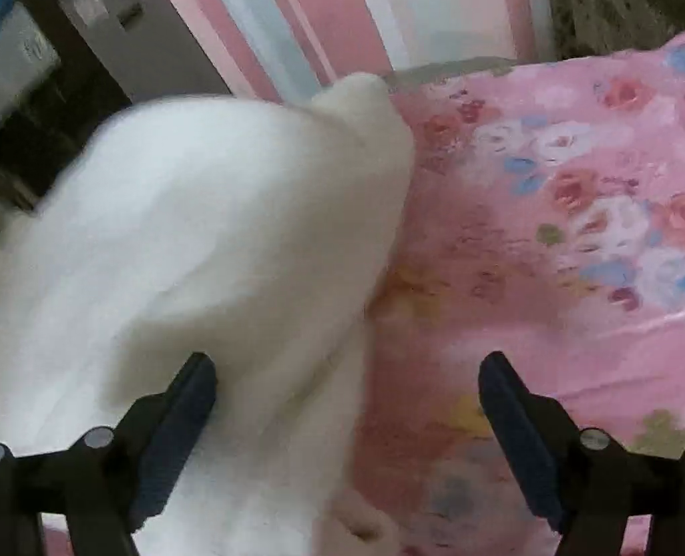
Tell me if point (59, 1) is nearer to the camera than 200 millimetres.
No.
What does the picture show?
A gripper's two dark fingers are in front of a bunched white cloth lying on pink floral fabric, with a striped surface behind.
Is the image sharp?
No, it looks rather soft and blurry.
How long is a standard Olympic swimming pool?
An Olympic swimming pool is 50 metres long.
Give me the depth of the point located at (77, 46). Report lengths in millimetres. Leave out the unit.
401
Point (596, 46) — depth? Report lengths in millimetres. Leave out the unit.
459
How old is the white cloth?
I can't tell the cloth's age from a photo.
